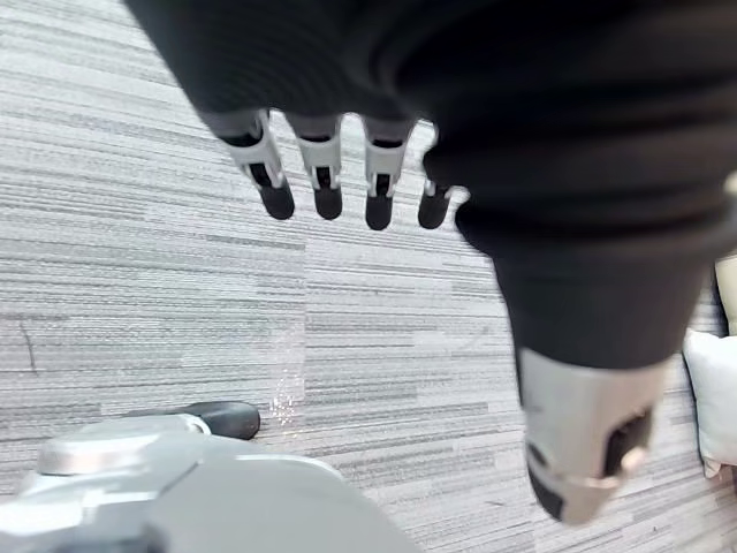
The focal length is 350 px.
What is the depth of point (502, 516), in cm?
66.5
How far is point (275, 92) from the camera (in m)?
0.07
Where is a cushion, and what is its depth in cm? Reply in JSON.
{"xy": [709, 356], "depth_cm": 98.1}
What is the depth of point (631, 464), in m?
0.07
